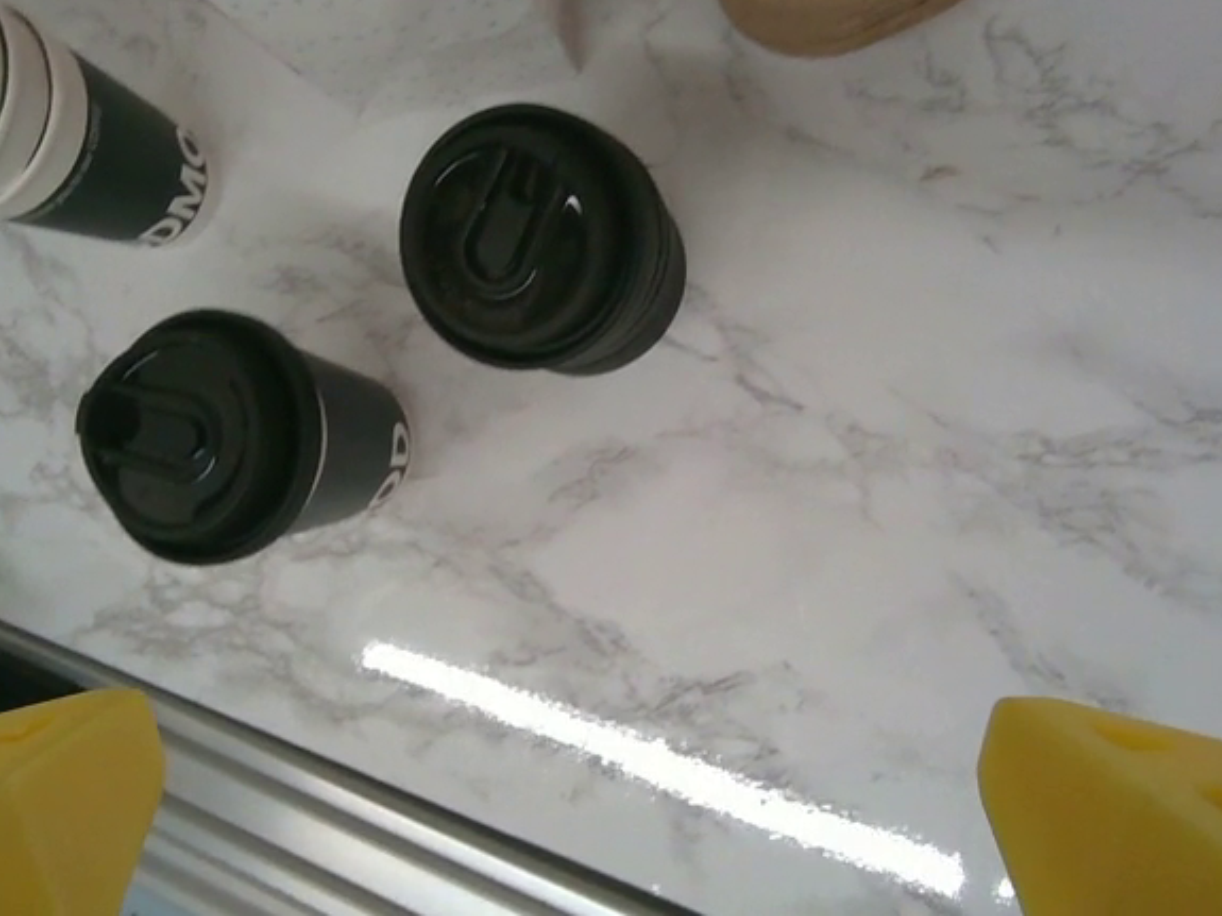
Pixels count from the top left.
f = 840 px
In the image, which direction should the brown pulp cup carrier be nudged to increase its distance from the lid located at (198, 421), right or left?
Right
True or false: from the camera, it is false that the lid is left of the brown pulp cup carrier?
False
